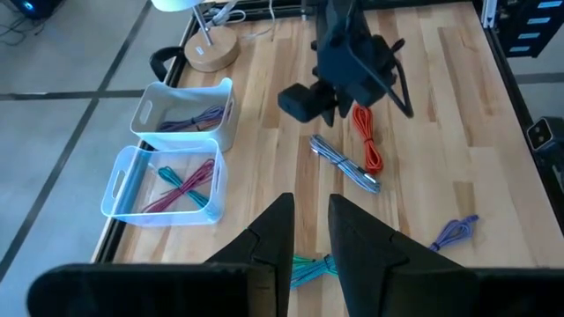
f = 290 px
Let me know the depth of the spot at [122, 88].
82.6 inches
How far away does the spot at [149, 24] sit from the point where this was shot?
98.6 inches
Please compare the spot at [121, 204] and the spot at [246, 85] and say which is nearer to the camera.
the spot at [121, 204]
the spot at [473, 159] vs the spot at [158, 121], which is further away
the spot at [158, 121]
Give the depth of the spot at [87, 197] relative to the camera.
64.3 inches
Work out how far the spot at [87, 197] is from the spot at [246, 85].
57.8 inches
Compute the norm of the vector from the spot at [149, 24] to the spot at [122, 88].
30.9 inches
